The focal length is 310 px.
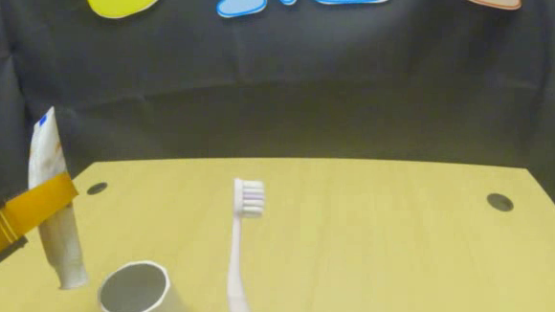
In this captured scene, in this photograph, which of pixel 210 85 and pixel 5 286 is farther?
pixel 210 85

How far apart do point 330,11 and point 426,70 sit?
207 mm

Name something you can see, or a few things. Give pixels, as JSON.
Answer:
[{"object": "cup", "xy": [146, 309]}]

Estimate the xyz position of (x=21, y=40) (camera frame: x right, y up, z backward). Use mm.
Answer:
(-807, 503, -685)

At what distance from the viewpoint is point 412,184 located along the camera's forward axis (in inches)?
20.25

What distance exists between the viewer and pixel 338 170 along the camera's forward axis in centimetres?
59.3

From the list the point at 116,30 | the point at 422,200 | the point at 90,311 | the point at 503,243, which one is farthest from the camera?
the point at 116,30

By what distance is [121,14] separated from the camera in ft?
2.051

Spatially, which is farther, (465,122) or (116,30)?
(116,30)

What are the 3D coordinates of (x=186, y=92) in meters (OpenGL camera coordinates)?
(-0.206, 0.174, -0.681)

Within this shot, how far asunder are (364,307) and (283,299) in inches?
3.59

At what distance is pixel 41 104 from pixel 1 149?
0.719ft

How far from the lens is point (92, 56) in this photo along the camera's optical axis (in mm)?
690

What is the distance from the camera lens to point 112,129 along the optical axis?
780mm

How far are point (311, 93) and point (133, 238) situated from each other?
1.466 feet

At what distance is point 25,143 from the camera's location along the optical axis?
2.472 ft

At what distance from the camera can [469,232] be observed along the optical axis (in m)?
0.374

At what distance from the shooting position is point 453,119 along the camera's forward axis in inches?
20.55
